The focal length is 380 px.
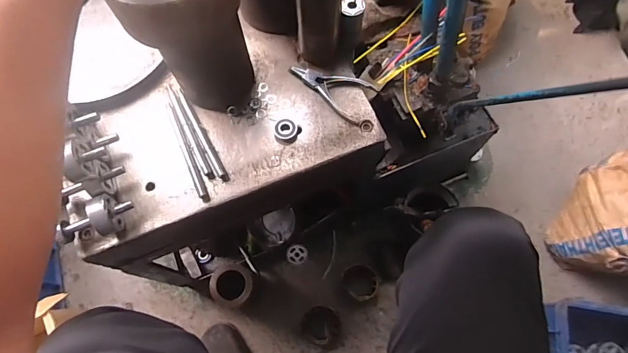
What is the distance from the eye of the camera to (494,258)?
0.47 metres

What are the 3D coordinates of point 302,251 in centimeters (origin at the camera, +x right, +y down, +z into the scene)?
(-2.8, 18.3, 92.0)

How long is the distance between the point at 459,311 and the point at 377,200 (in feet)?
1.60

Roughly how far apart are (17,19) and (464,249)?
0.48 meters

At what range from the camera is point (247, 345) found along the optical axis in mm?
859

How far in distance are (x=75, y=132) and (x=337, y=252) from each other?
0.63 m

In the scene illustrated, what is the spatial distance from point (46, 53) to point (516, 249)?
1.676 ft

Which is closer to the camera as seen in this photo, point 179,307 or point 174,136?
point 174,136

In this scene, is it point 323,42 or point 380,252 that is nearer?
point 323,42

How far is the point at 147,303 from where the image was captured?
35.45 inches

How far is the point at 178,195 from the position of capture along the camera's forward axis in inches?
20.94

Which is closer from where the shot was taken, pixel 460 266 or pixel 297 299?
pixel 460 266

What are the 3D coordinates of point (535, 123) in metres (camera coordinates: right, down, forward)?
(0.604, -0.146, 1.036)

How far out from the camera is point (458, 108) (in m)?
0.63

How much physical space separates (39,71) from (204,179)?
28.4 centimetres

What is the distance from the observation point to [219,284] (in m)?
0.78

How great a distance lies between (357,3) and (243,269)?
55.3cm

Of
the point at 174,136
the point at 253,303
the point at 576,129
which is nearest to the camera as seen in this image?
the point at 174,136

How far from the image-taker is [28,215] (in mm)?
244

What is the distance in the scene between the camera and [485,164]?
100.1 centimetres

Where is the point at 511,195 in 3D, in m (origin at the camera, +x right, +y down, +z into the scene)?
(0.514, 0.050, 0.986)

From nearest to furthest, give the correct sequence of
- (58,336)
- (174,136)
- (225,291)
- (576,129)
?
(58,336), (174,136), (225,291), (576,129)

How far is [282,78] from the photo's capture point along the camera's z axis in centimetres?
59.7
